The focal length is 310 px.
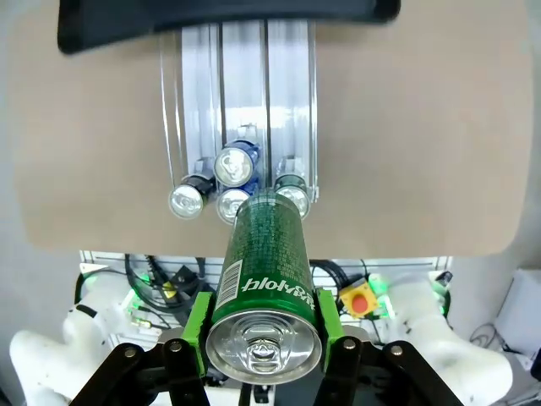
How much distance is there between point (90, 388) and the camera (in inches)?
2.84

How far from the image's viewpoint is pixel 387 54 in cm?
44.7

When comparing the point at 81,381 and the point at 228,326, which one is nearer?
the point at 228,326

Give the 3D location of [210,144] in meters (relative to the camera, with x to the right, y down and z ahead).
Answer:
(-0.106, -0.115, 0.513)

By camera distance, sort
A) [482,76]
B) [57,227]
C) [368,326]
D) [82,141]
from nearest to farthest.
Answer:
1. [482,76]
2. [82,141]
3. [57,227]
4. [368,326]

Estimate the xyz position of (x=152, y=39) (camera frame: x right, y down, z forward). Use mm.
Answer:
(-212, -306, 459)

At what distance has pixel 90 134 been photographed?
524 mm

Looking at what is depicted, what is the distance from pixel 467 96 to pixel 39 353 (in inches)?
38.51

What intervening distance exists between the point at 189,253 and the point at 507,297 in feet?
6.918

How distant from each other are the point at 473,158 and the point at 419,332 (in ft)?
1.229

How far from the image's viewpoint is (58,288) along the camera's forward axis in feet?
5.902

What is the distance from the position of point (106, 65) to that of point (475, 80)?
69.5 centimetres

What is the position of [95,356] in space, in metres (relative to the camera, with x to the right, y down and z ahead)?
(-0.390, 0.321, 0.546)

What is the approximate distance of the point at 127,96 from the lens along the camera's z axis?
49.7 centimetres

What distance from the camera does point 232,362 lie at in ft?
0.374

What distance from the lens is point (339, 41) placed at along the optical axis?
44.7cm

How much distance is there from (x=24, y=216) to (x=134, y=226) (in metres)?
0.348

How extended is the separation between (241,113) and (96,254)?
0.613m

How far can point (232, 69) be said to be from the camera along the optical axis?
1.539 ft

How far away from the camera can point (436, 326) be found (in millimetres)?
561

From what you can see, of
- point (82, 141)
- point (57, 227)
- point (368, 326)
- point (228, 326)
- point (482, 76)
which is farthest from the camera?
point (368, 326)

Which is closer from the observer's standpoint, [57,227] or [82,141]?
[82,141]
